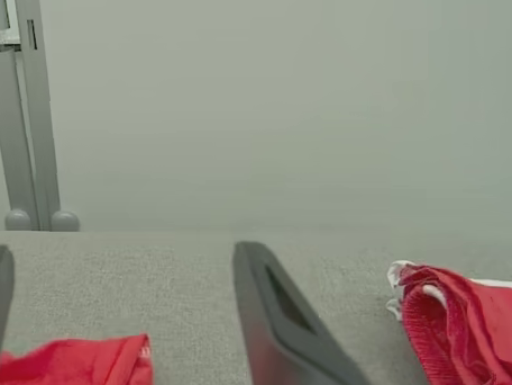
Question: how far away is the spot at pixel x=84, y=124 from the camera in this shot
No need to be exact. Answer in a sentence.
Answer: The spot at pixel x=84, y=124 has a depth from the camera of 71cm.

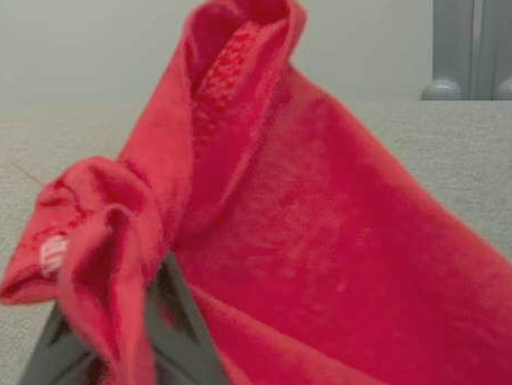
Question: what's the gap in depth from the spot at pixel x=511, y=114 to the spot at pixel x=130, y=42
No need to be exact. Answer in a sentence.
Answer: The depth offset of the spot at pixel x=130, y=42 relative to the spot at pixel x=511, y=114 is 42cm.

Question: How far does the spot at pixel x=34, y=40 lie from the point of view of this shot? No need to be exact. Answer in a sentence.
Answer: Along the camera's viewing axis, the spot at pixel x=34, y=40 is 85cm out.

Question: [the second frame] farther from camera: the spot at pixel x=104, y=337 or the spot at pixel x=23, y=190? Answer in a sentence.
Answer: Of the spot at pixel x=104, y=337 and the spot at pixel x=23, y=190, the more distant from the viewpoint is the spot at pixel x=23, y=190.

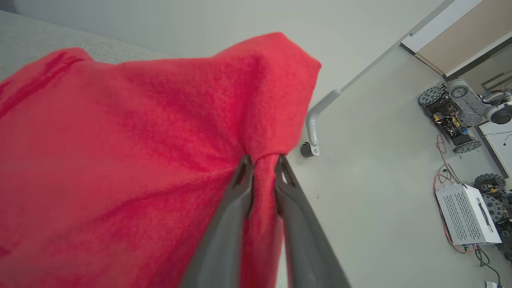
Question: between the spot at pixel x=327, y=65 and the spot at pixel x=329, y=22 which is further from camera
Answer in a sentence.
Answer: Looking at the spot at pixel x=327, y=65 and the spot at pixel x=329, y=22, the one further back is the spot at pixel x=327, y=65.

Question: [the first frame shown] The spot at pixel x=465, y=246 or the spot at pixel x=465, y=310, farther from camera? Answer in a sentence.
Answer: Of the spot at pixel x=465, y=246 and the spot at pixel x=465, y=310, the more remote from the camera is the spot at pixel x=465, y=246.

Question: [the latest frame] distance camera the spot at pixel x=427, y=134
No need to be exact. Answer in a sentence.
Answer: The z-distance from the camera to the spot at pixel x=427, y=134 is 165cm.

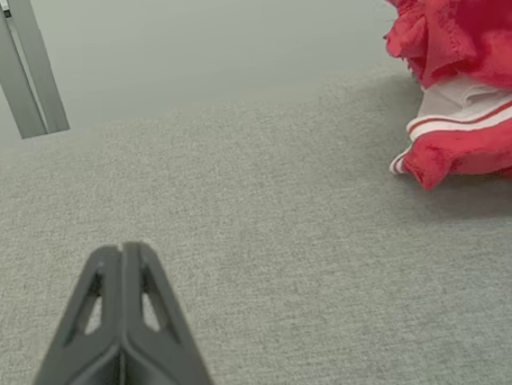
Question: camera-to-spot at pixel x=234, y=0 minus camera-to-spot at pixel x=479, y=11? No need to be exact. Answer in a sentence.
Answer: Relative to the spot at pixel x=479, y=11, the spot at pixel x=234, y=0 is further back by 45cm.

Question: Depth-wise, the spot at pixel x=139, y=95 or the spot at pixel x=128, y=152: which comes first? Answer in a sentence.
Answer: Looking at the spot at pixel x=139, y=95 and the spot at pixel x=128, y=152, the camera sits closer to the spot at pixel x=128, y=152.

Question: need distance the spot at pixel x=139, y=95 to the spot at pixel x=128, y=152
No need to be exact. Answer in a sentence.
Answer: Going straight from the spot at pixel x=139, y=95 to the spot at pixel x=128, y=152 covers 39cm.

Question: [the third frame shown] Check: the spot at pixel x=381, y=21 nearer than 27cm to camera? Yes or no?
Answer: No.

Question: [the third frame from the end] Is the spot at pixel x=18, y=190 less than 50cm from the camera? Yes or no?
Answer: Yes.

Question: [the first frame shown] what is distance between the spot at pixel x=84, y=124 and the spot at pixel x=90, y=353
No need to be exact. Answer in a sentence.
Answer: The vector from the spot at pixel x=84, y=124 to the spot at pixel x=90, y=353 has a length of 48cm.

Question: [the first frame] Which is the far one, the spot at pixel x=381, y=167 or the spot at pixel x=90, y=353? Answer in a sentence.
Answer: In terms of distance to the camera, between the spot at pixel x=381, y=167 and the spot at pixel x=90, y=353 the larger belongs to the spot at pixel x=381, y=167.

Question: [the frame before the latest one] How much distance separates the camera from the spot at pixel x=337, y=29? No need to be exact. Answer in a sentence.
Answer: The spot at pixel x=337, y=29 appears at a camera distance of 53cm.

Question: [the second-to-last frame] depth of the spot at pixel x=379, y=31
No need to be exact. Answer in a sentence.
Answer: The estimated depth of the spot at pixel x=379, y=31 from the camera is 55cm.

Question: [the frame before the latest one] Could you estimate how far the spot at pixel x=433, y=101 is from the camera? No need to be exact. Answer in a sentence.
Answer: The spot at pixel x=433, y=101 appears at a camera distance of 179cm.

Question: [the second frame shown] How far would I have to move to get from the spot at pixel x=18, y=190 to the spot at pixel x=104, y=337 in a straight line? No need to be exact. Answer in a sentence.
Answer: Measured point to point, the spot at pixel x=18, y=190 and the spot at pixel x=104, y=337 are 33cm apart.

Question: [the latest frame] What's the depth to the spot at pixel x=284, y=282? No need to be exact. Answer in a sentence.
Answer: The estimated depth of the spot at pixel x=284, y=282 from the camera is 27cm.

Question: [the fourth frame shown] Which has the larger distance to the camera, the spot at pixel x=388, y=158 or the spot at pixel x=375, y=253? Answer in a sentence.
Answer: Ranking the spot at pixel x=388, y=158 and the spot at pixel x=375, y=253 by depth, the farther comes out as the spot at pixel x=388, y=158.

